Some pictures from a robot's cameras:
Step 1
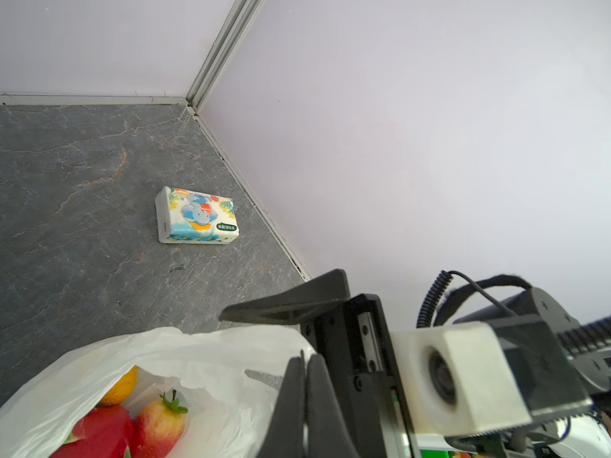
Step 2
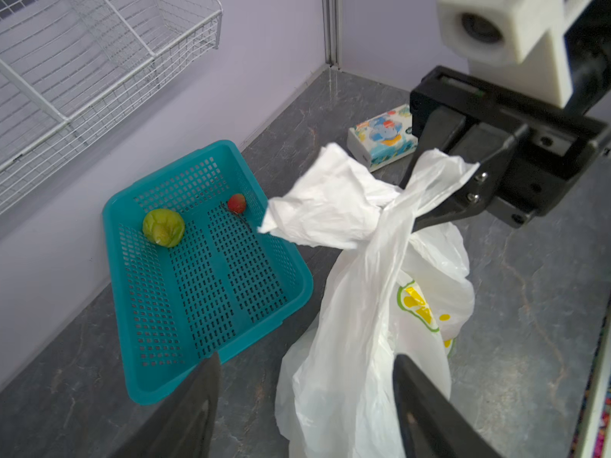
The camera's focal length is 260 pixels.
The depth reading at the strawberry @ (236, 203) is 51.7 cm.
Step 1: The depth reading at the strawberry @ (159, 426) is 31.5 cm.
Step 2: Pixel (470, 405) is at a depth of 35.3 cm.
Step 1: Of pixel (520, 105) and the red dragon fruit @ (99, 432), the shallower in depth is the red dragon fruit @ (99, 432).
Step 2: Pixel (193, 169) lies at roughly 50.6 cm from the camera.
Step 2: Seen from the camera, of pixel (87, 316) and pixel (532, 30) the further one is pixel (87, 316).
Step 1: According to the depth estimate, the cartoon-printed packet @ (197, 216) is 47.7 cm from the camera.
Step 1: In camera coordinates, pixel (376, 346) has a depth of 16.3 cm.
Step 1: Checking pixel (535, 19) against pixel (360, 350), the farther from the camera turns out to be pixel (535, 19).
